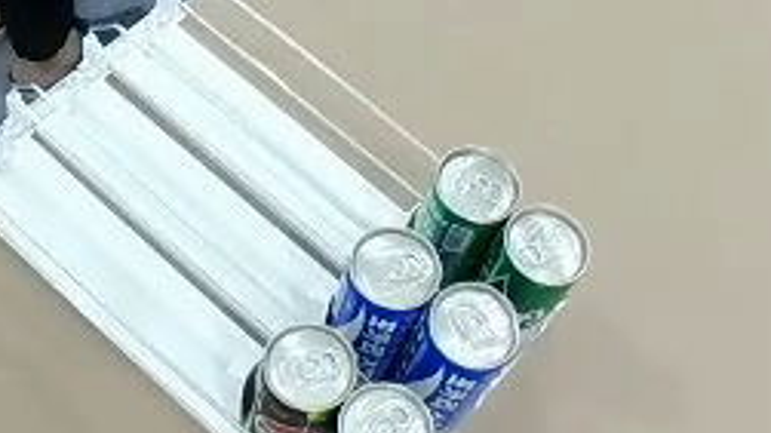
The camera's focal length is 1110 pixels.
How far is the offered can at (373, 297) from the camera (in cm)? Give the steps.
Real span: about 4.6 cm
Edges: (344, 280), (416, 321)
Span in pixels = sqrt((416 - 344)^2 + (321 - 280)^2) = 83 px
Distance = focal length * real span / span in pixels = 1110 * 4.6 / 83 = 61.5 cm
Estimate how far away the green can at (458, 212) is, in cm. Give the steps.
Real span: about 4.6 cm
Edges: (426, 196), (497, 232)
Span in pixels = sqrt((497 - 426)^2 + (232 - 196)^2) = 80 px
Distance = focal length * real span / span in pixels = 1110 * 4.6 / 80 = 63.8 cm
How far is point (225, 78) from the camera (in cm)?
82.0
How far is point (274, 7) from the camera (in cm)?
85.9
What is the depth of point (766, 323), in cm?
76.4
